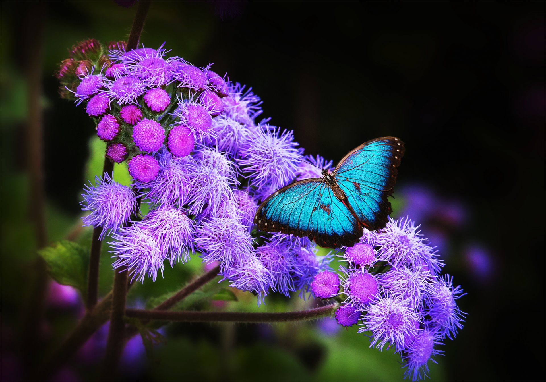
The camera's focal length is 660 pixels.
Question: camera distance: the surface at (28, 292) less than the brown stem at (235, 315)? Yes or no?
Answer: no

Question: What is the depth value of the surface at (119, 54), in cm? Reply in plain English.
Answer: Measured from the camera, the surface at (119, 54) is 33.9 centimetres away.

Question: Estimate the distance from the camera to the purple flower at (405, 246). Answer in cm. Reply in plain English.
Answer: The distance from the camera to the purple flower at (405, 246) is 34.0 centimetres.

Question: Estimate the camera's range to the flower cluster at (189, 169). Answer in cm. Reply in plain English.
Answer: The camera is separated from the flower cluster at (189, 169) by 32.6 centimetres.

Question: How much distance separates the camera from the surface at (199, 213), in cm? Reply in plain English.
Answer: The range from the camera to the surface at (199, 213) is 33.2 centimetres.

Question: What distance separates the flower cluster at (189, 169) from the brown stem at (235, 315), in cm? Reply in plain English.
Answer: The distance separating the flower cluster at (189, 169) and the brown stem at (235, 315) is roughly 7.8 centimetres.

